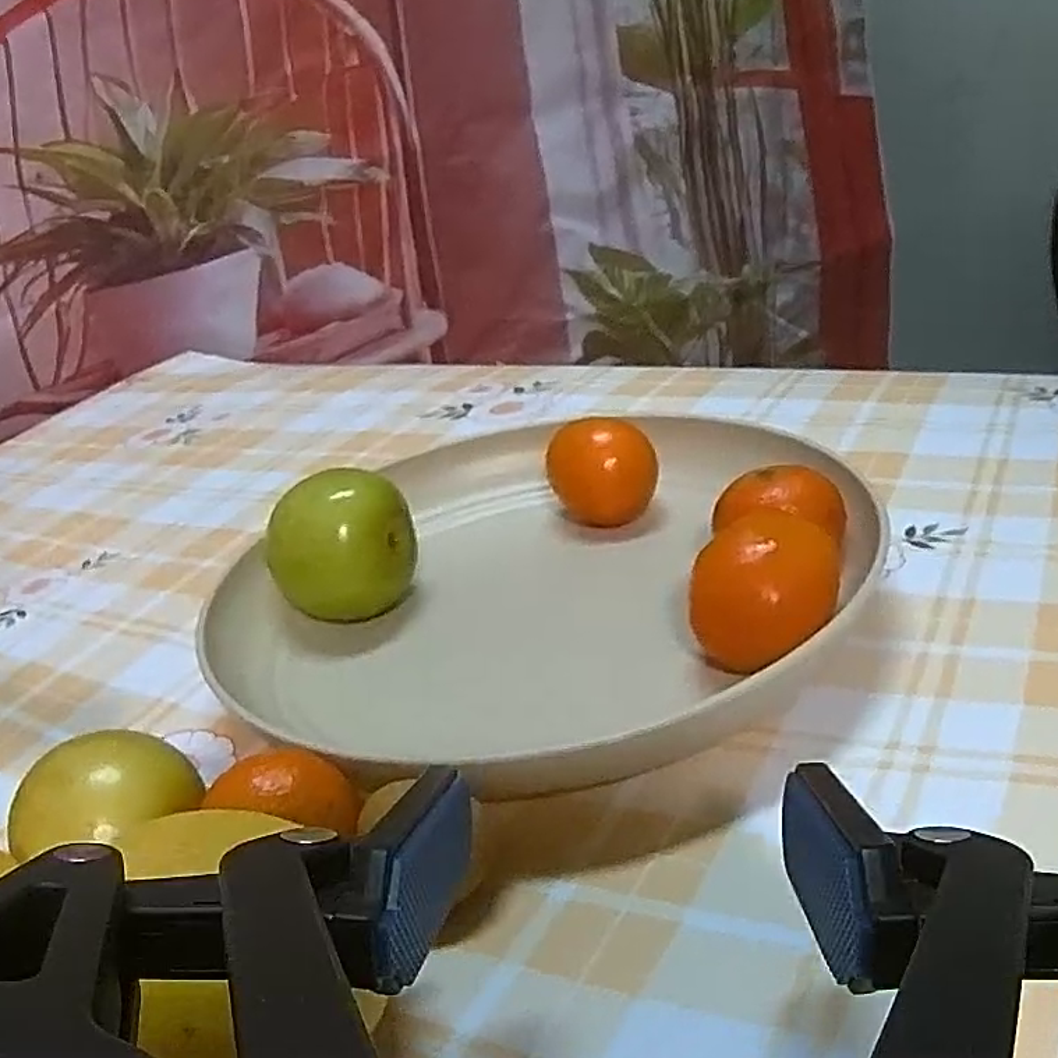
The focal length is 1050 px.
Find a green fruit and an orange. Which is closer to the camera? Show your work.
Green fruit: at (338, 541), depth ≈ 29.2 cm
Orange: at (763, 579), depth ≈ 24.9 cm
Comparison: 24.9 < 29.2
Closer: orange
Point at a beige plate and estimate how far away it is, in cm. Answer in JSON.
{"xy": [538, 661], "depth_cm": 28.0}
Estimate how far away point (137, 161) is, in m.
0.677
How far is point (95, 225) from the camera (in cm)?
67.7
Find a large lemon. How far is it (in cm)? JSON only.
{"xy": [190, 837], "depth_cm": 14.2}
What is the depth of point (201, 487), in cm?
45.3
